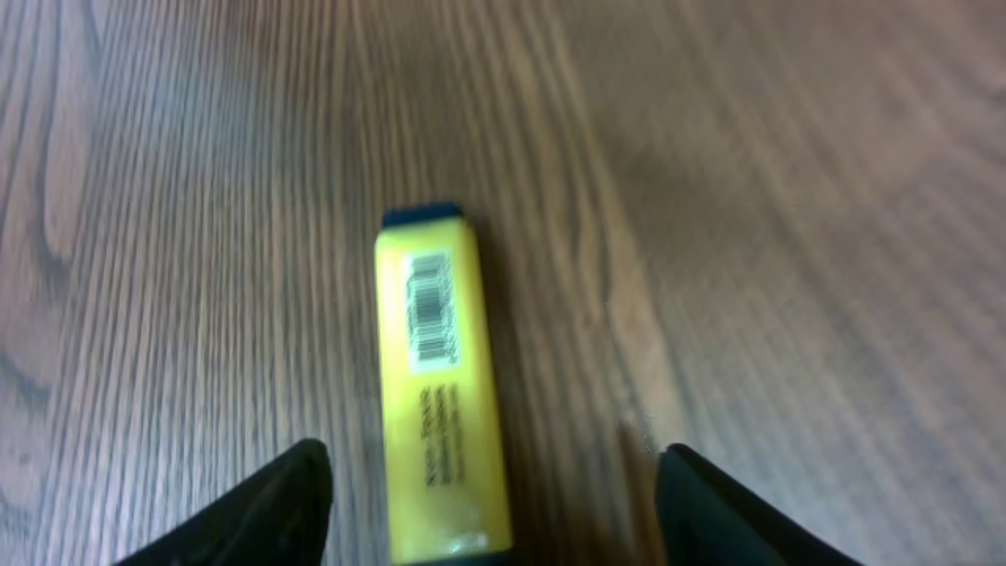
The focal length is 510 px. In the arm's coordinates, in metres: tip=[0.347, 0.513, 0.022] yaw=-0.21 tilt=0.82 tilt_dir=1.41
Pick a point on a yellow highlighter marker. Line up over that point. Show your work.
Yellow highlighter marker: pixel (448, 508)
Where the gripper would land: (500, 470)
Gap right in the picture ~ -0.010 m
Gap up in the picture ~ -0.007 m
Picture right, in the arm's axes = (cos(yaw), sin(yaw)) = (cos(-0.21), sin(-0.21)) = (0.978, -0.208)
Picture up, in the arm's axes = (-sin(yaw), cos(yaw)) = (0.208, 0.978)
Move = gap right * picture right + gap up * picture up = -0.010 * (0.978, -0.208) + (-0.007) * (0.208, 0.978) = (-0.011, -0.005) m
New position = tip + move = (0.347, 0.513) + (-0.011, -0.005) = (0.336, 0.508) m
Distance to move = sqrt((-0.011)**2 + (-0.005)**2) = 0.012 m
Lined up to begin with (within 0.02 m)? 0.012 < 0.02, so yes
